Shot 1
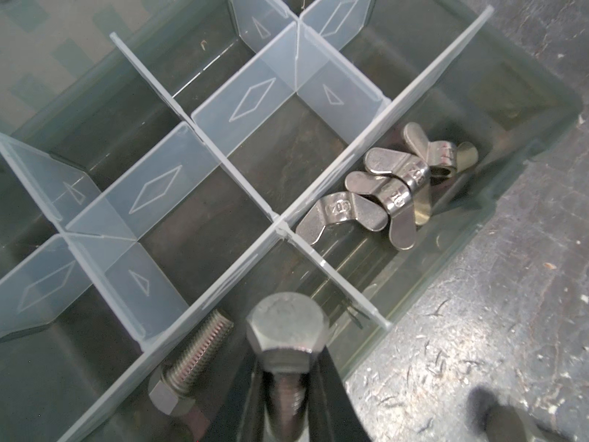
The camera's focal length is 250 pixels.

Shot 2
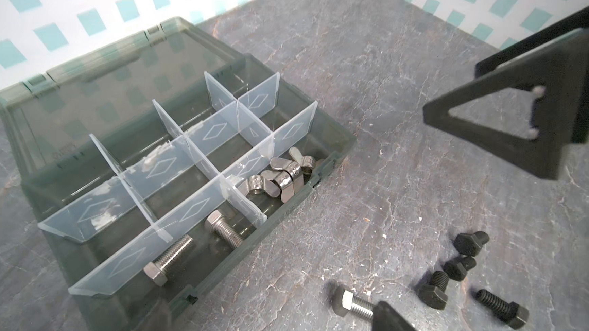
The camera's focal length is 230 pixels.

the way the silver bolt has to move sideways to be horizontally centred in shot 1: right.
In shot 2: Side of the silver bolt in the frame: left.
